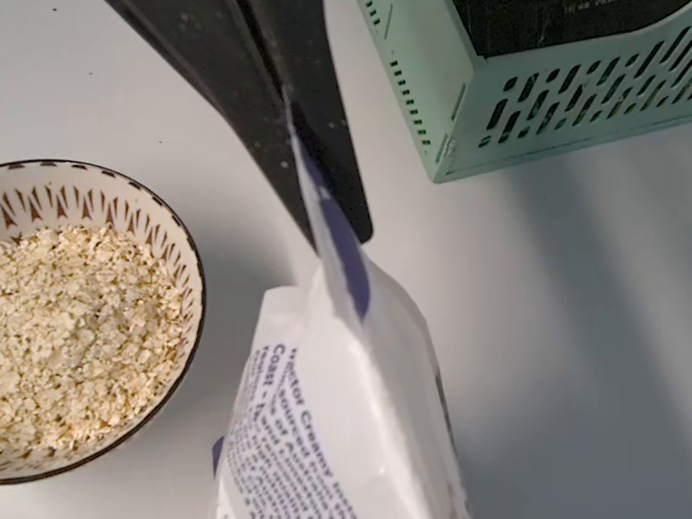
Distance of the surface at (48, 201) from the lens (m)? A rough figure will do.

0.29

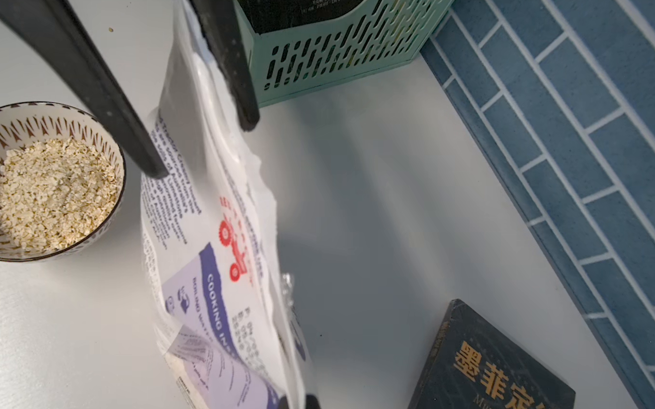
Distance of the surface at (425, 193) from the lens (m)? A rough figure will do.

0.41

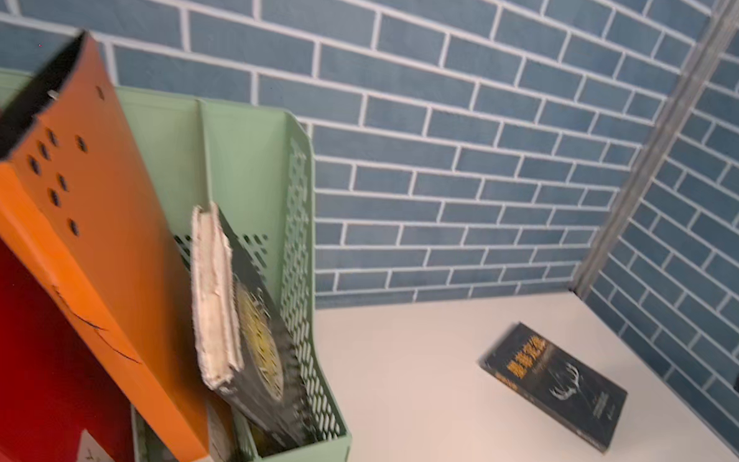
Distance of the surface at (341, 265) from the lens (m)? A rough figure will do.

0.65

